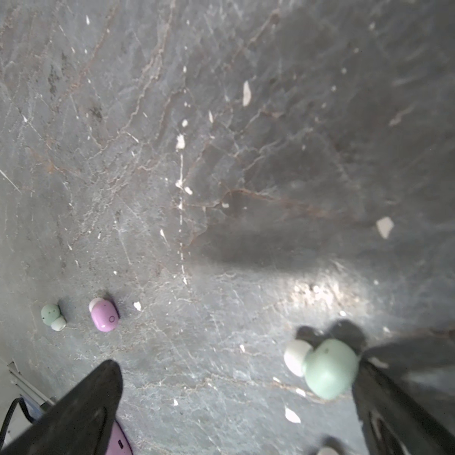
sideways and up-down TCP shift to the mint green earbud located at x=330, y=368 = Right 3 cm, then up 1 cm
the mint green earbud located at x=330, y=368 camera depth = 9 cm
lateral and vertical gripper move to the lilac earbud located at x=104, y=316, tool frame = Left 9 cm, then down 5 cm
